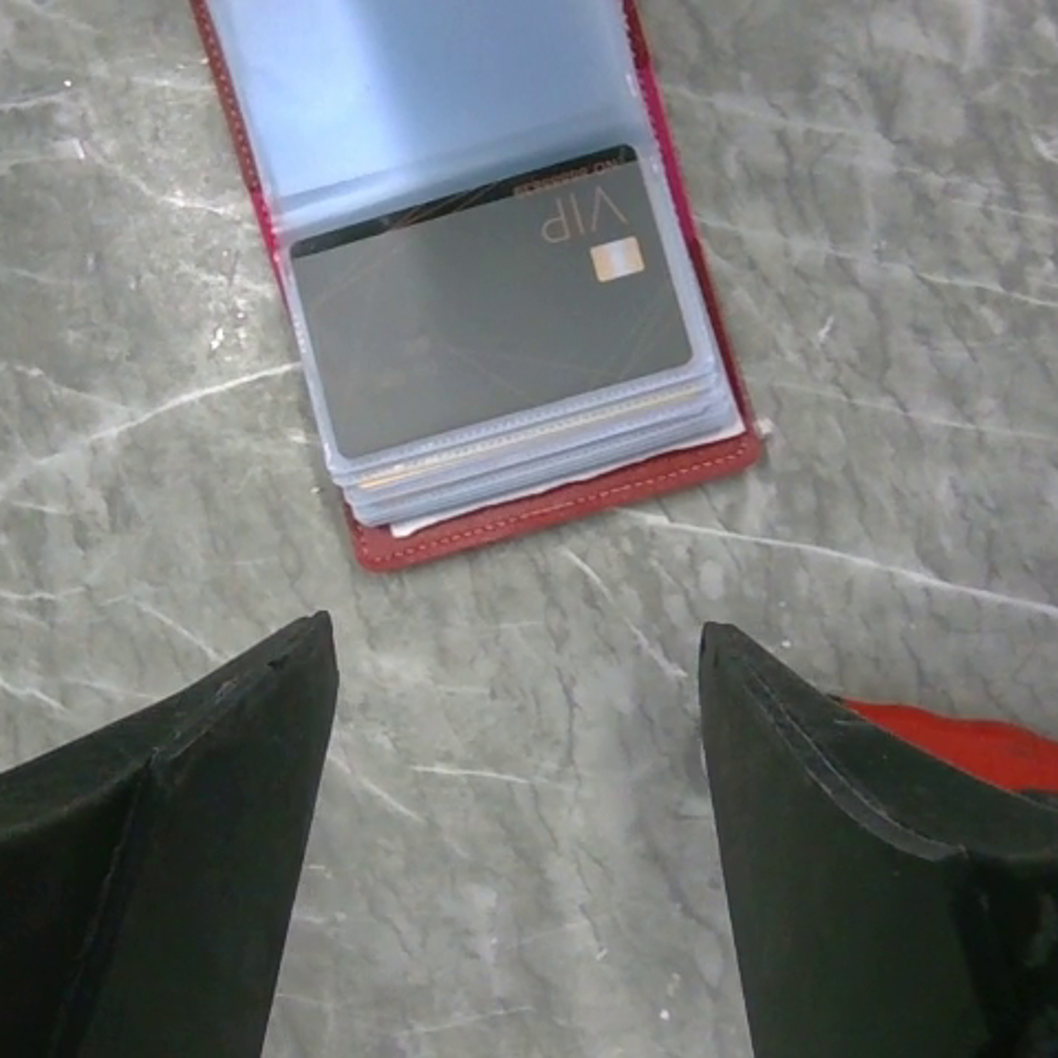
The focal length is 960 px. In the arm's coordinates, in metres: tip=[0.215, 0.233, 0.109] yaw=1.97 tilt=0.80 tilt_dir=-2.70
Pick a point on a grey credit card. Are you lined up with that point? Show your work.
Grey credit card: pixel (488, 298)
Where the gripper would land if lowered vertically: (546, 567)
Error right in the picture ~ -0.013 m
Error up in the picture ~ 0.065 m
Picture right, in the arm's axes = (cos(yaw), sin(yaw)) = (cos(1.97), sin(1.97)) = (-0.389, 0.921)
Picture up, in the arm's axes = (-sin(yaw), cos(yaw)) = (-0.921, -0.389)
Move = error right * picture right + error up * picture up = -0.013 * (-0.389, 0.921) + 0.065 * (-0.921, -0.389) = (-0.055, -0.037) m
Target = tip + move = (0.215, 0.233) + (-0.055, -0.037) = (0.160, 0.196) m
Length of the move = sqrt((-0.055)**2 + (-0.037)**2) = 0.066 m
Lined up (within 0.02 m)? 0.066 >= 0.02, so no
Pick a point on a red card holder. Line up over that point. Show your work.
Red card holder: pixel (684, 468)
Where the gripper would land if lowered vertically: (546, 567)
Error right in the picture ~ 0.034 m
Error up in the picture ~ 0.026 m
Picture right, in the arm's axes = (cos(yaw), sin(yaw)) = (cos(1.97), sin(1.97)) = (-0.389, 0.921)
Picture up, in the arm's axes = (-sin(yaw), cos(yaw)) = (-0.921, -0.389)
Move = error right * picture right + error up * picture up = 0.034 * (-0.389, 0.921) + 0.026 * (-0.921, -0.389) = (-0.037, 0.021) m
Target = tip + move = (0.215, 0.233) + (-0.037, 0.021) = (0.178, 0.254) m
Length of the move = sqrt((-0.037)**2 + 0.021**2) = 0.043 m
Lined up before the move (within 0.02 m)? 0.043 >= 0.02, so no
